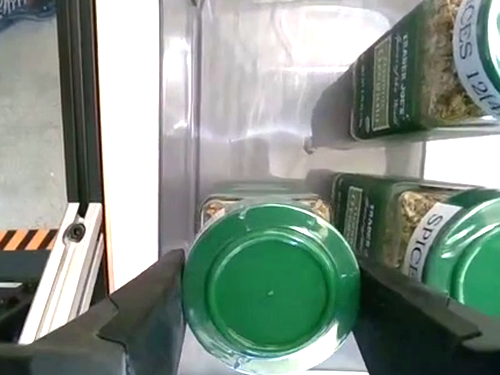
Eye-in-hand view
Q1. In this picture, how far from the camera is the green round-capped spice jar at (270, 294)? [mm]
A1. 88 mm.

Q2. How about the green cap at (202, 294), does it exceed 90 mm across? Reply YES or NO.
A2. NO.

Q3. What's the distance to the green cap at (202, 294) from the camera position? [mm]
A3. 89 mm.

